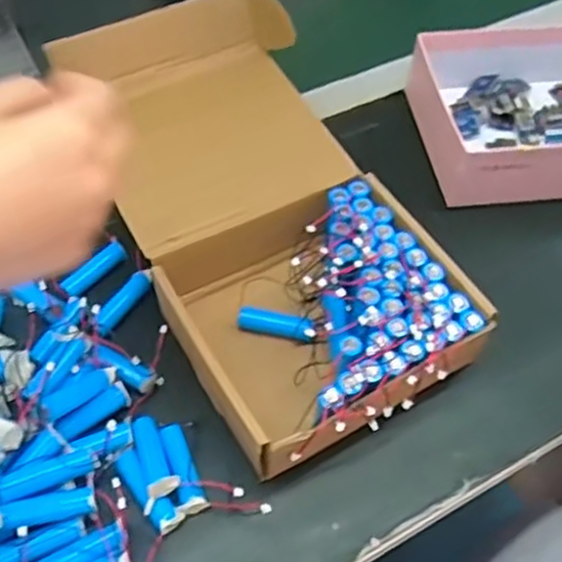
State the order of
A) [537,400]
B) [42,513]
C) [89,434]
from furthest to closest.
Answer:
[537,400]
[89,434]
[42,513]

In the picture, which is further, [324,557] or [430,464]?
[430,464]

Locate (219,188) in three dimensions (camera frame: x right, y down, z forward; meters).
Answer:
(-0.042, -0.063, 0.482)

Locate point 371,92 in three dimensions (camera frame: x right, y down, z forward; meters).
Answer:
(0.078, -0.163, 0.614)

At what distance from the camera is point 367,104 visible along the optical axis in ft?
2.012

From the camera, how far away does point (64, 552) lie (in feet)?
1.228

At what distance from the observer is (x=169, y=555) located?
15.44 inches

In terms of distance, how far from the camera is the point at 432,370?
40.6 centimetres

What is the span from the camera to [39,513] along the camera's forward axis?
0.375 meters

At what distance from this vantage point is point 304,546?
1.288 ft

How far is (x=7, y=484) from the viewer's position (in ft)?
1.234

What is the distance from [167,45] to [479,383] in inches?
12.47

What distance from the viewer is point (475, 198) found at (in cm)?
52.2

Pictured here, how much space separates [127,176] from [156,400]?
0.146 metres

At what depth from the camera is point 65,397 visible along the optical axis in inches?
16.52

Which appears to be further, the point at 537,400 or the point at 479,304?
the point at 537,400

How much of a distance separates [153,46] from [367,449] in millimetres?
305

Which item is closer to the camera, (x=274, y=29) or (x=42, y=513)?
(x=42, y=513)

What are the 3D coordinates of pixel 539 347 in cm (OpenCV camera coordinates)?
(17.8, 4.6, 49.7)

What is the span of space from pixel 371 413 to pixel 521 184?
0.228 metres

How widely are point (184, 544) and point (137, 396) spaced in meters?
0.092

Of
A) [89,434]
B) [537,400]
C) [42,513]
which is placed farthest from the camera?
[537,400]

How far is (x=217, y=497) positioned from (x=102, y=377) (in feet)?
0.331
